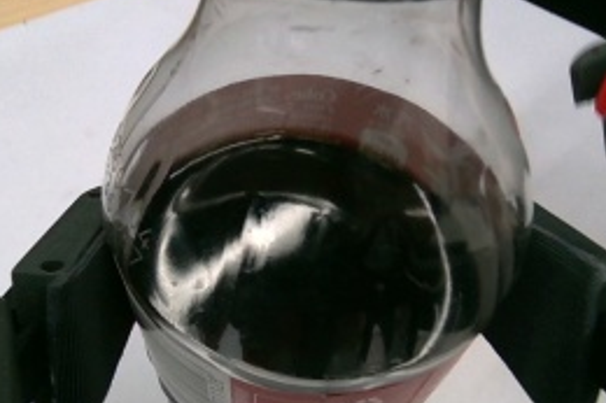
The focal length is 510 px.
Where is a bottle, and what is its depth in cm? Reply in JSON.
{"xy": [315, 203], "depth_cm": 6.9}
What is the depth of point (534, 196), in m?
0.318
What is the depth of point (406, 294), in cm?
7.1
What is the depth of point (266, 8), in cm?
6.2
